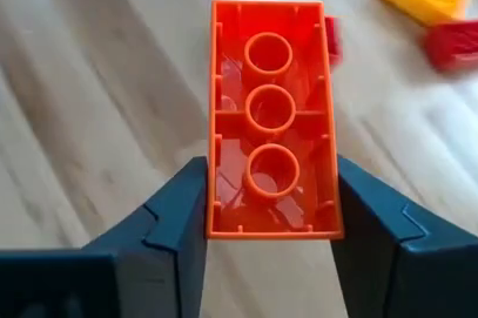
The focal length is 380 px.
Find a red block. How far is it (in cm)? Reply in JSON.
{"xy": [464, 44], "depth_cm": 28.5}
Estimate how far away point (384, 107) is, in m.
0.268
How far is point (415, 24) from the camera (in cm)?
31.1
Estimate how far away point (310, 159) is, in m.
0.098
